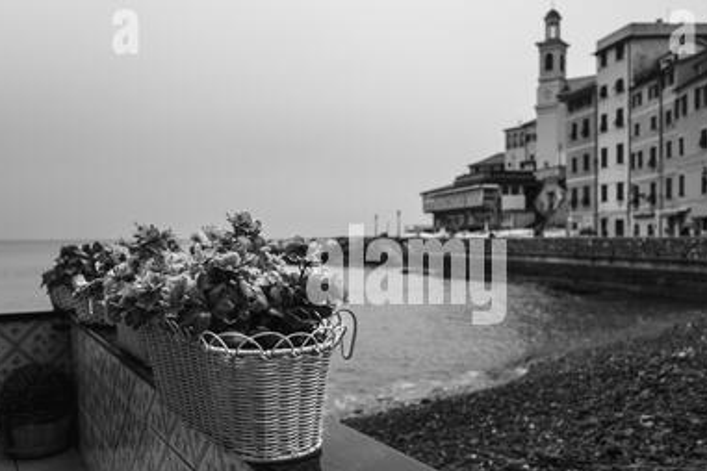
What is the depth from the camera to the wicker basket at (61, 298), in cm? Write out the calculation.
Edges: (49, 299), (75, 299)
Actual span across the view ≈ 20.6 cm
Apparent span = 75 - 49 = 26 px
Focal length ≈ 710 px
Distance = focal length * actual span / apparent span = 710 * 20.6 / 26 = 562.5 cm
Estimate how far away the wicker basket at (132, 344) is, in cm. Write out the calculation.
Edges: (117, 324), (149, 365)
Actual span across the view ≈ 26.0 cm
Apparent span = sqrt((149 - 117)^2 + (365 - 324)^2) = 52 px
Distance = focal length * actual span / apparent span = 710 * 26.0 / 52 = 355.0 cm
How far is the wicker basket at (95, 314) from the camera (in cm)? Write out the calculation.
Edges: (74, 299), (113, 325)
Actual span across the view ≈ 31.8 cm
Apparent span = sqrt((113 - 74)^2 + (325 - 299)^2) = 47 px
Distance = focal length * actual span / apparent span = 710 * 31.8 / 47 = 480.4 cm
